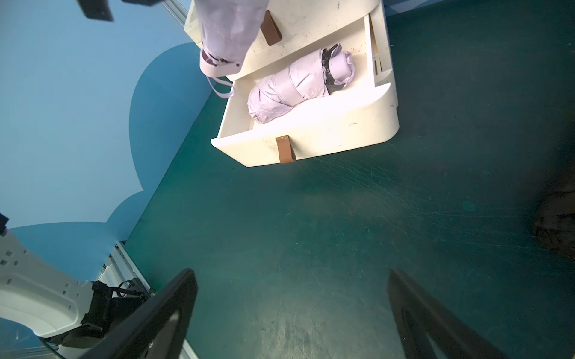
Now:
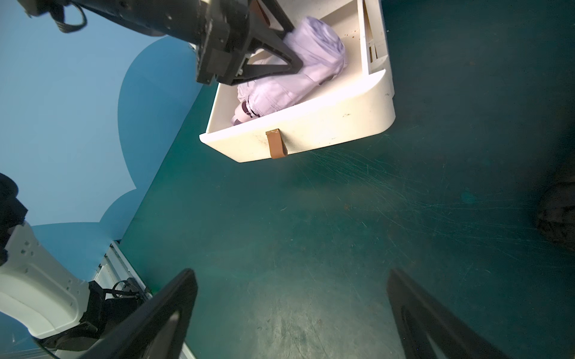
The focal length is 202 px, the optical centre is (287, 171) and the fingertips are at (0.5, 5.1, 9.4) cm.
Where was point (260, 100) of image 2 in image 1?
[271, 108]
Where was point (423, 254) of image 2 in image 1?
[425, 259]
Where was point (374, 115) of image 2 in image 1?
[379, 124]
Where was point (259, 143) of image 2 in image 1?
[268, 149]
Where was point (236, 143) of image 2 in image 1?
[246, 147]
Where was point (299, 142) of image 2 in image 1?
[307, 149]
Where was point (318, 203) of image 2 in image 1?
[323, 208]
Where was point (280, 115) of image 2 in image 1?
[289, 122]
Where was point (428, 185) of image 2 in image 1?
[430, 193]
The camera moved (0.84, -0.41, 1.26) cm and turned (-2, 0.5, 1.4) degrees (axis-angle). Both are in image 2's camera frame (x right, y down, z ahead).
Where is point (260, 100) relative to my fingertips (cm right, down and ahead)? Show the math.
Same point in image 1: (271, 108)
Lens distortion: small
Without the rotation = (271, 108) rotated by (2, -0.5, -1.4) degrees = (267, 101)
Disparity in x = 267 − 260 = 7 px, too small to triangulate
Estimated depth ≈ 28.8 cm
Right of the camera ≈ -3.8 cm
Down from the camera ≈ -9.4 cm
From the fingertips = (right, down, depth) − fingertips = (-3.8, -9.4, 28.8) − (0.5, 5.1, 9.4) = (-4.3, -14.5, 19.4) cm
Would the fingertips close on that exact spot? no
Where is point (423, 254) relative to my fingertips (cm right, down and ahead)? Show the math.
Same point in image 1: (425, 259)
Lens distortion: small
Without the rotation = (425, 259) rotated by (2, -0.5, -1.4) degrees = (422, 247)
Disparity in y = 247 − 254 = -7 px, too small to triangulate
Estimated depth ≈ 23.7 cm
Right of the camera ≈ 16.0 cm
Down from the camera ≈ 9.2 cm
From the fingertips = (right, down, depth) − fingertips = (16.0, 9.2, 23.7) − (0.5, 5.1, 9.4) = (15.5, 4.1, 14.3) cm
Would the fingertips close on that exact spot? no
